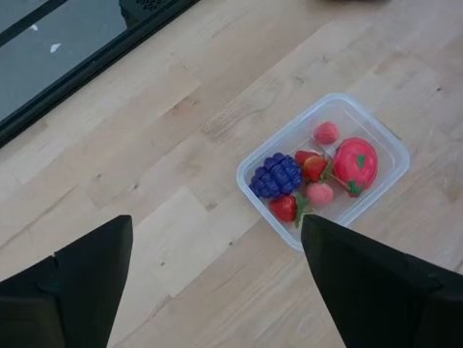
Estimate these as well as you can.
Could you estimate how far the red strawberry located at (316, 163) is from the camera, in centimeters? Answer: 35.3 centimeters
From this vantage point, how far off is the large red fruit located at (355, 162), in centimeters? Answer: 34.6 centimeters
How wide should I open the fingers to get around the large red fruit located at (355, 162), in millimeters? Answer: 51 millimeters
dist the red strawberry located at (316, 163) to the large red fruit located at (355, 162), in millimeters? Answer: 41 millimeters
